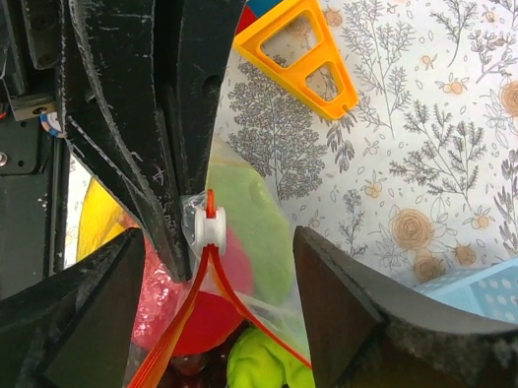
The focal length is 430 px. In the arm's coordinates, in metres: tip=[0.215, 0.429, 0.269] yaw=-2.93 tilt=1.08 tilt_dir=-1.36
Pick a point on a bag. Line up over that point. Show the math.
Bag: at (246, 267)
Where the gripper would land: (218, 235)
Error right in the image ~ 0.014 m
Error up in the image ~ -0.010 m
Image right, in the arm's axes = (cos(yaw), sin(yaw)) = (cos(-2.93), sin(-2.93)) = (-0.978, -0.210)
Image up, in the arm's axes = (-sin(yaw), cos(yaw)) = (0.210, -0.978)
Move = error right * image right + error up * image up = 0.014 * (-0.978, -0.210) + (-0.010) * (0.210, -0.978) = (-0.016, 0.007) m
Target = tip + move = (0.215, 0.429) + (-0.016, 0.007) = (0.199, 0.436) m
Length of the move = sqrt((-0.016)**2 + 0.007**2) = 0.017 m
Lined up already (within 0.02 m)? 0.017 < 0.02, so yes
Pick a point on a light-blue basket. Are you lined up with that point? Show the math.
Light-blue basket: at (502, 291)
Where the gripper would land: (218, 235)
Error right in the image ~ 0.237 m
Error up in the image ~ -0.028 m
Image right, in the arm's axes = (cos(yaw), sin(yaw)) = (cos(-2.93), sin(-2.93)) = (-0.978, -0.210)
Image up, in the arm's axes = (-sin(yaw), cos(yaw)) = (0.210, -0.978)
Move = error right * image right + error up * image up = 0.237 * (-0.978, -0.210) + (-0.028) * (0.210, -0.978) = (-0.238, -0.022) m
Target = tip + move = (0.215, 0.429) + (-0.238, -0.022) = (-0.023, 0.407) m
Length of the move = sqrt((-0.238)**2 + (-0.022)**2) = 0.239 m
Lined up (within 0.02 m)? 0.239 >= 0.02, so no
